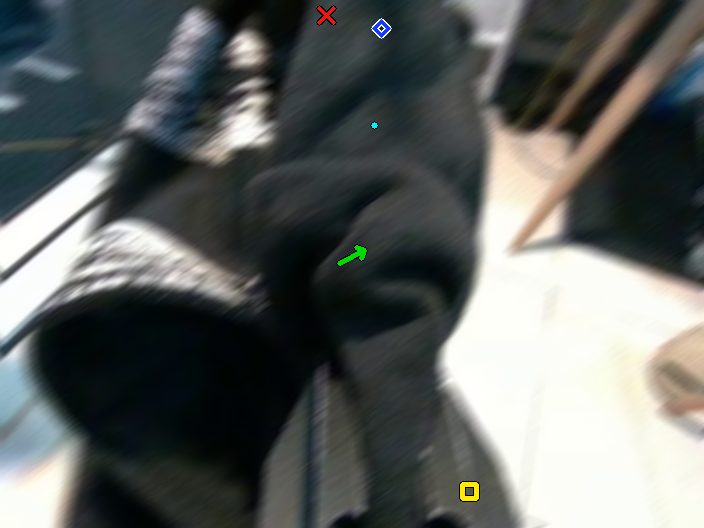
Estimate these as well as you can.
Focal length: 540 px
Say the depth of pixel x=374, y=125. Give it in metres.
0.105m

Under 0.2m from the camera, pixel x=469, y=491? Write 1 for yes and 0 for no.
1

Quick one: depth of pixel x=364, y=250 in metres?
0.080m

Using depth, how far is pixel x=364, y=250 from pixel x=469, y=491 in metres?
0.036m

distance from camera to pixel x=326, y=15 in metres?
0.110m

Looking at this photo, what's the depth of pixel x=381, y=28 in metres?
0.107m

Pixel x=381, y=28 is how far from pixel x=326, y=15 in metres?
0.012m

